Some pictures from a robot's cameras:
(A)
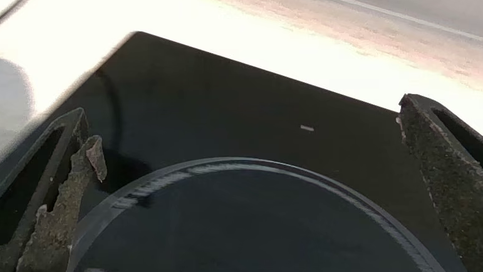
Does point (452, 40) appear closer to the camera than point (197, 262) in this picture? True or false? False.
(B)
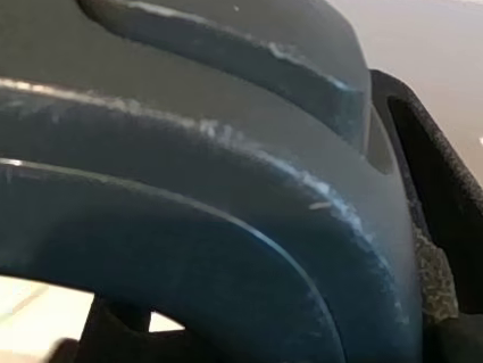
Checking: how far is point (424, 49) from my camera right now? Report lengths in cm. 33.7
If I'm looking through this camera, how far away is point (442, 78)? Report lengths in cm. 34.2
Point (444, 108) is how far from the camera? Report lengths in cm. 35.2
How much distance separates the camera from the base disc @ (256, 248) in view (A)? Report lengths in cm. 20.3
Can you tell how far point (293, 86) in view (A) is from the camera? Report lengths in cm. 29.3
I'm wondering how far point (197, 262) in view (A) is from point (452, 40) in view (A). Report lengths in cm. 27.2
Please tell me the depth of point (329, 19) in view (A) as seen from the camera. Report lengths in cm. 33.8
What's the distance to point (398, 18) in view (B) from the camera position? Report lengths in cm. 33.1
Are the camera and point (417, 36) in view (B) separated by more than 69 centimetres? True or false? False.
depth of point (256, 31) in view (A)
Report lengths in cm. 32.8
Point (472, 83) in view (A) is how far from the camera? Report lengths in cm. 30.9
